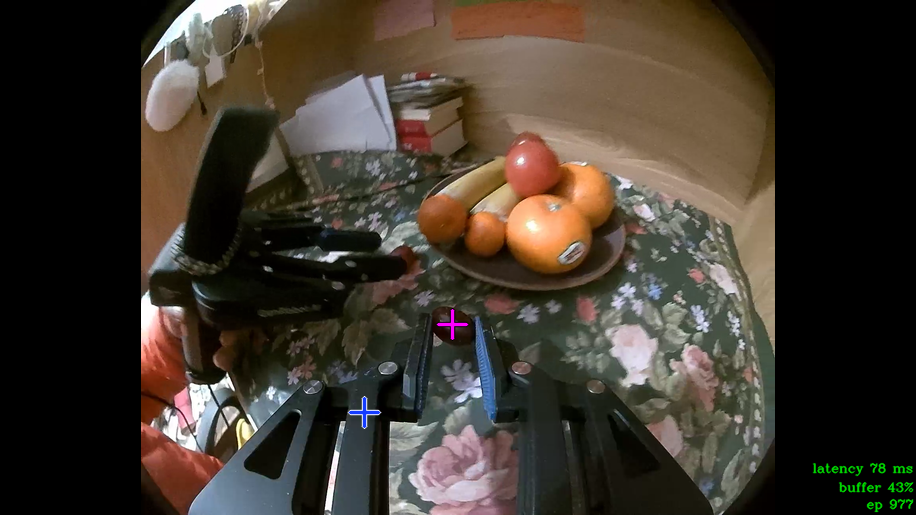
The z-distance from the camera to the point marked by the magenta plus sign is 115 mm.
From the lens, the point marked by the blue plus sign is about 56 mm away.
